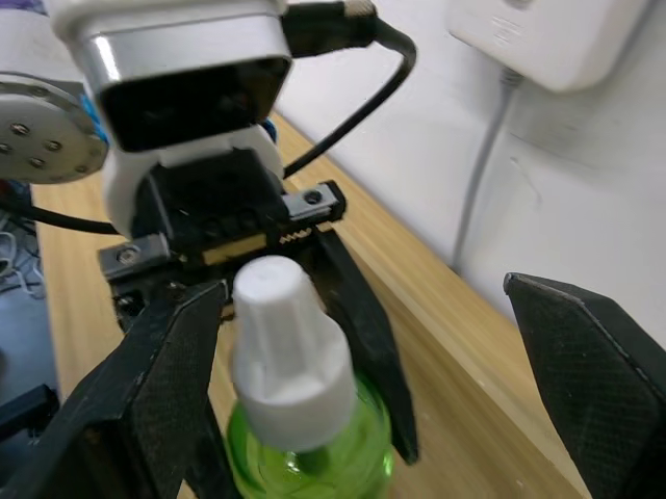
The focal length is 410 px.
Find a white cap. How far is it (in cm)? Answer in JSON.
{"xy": [292, 373], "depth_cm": 8.5}
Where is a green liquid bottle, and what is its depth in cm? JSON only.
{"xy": [308, 431], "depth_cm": 8.8}
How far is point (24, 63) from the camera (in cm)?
15.4
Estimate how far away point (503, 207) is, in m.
0.28
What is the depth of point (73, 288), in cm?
32.4
